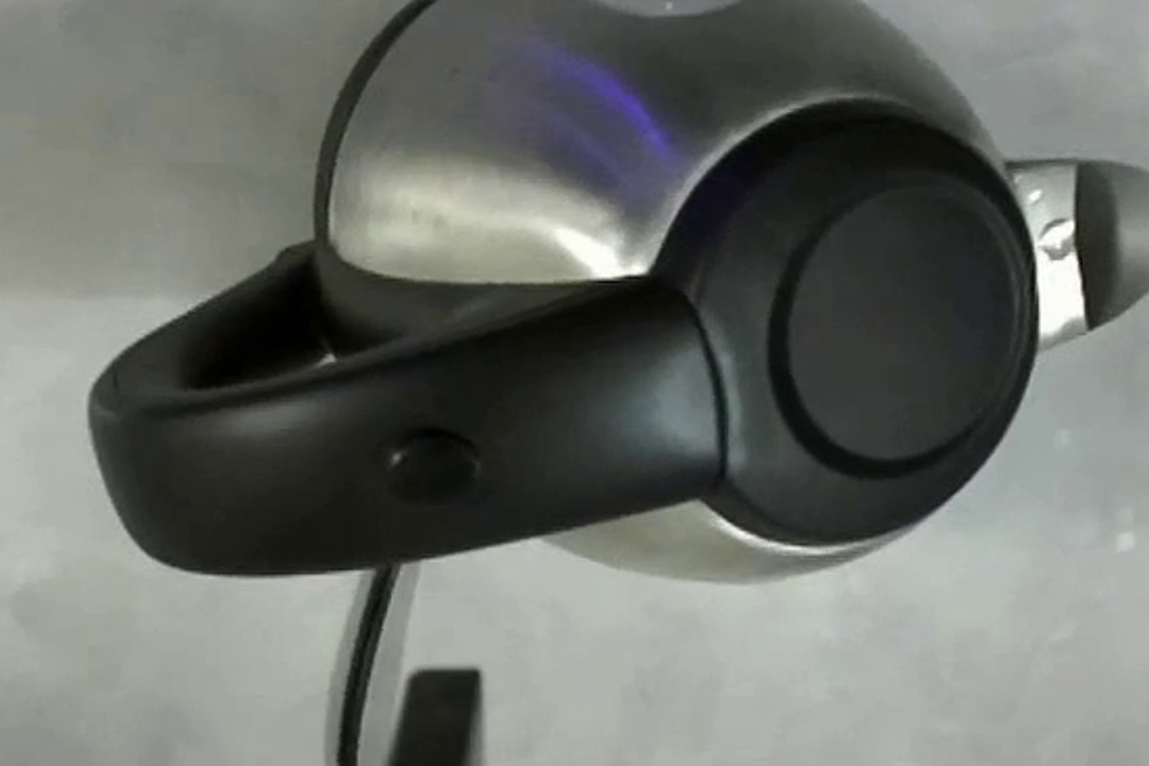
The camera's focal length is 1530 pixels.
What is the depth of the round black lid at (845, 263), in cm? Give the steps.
Real size ≈ 8.2 cm
Edge pixels: (815, 115), (900, 528)
Apparent size = √((900 − 815)² + (528 − 115)²) = 422 px
Depth = focal length × real size / apparent size = 1530 × 8.2 / 422 = 29.7 cm
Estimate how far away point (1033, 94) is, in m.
0.517
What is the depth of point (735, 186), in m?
0.272
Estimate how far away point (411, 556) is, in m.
0.271
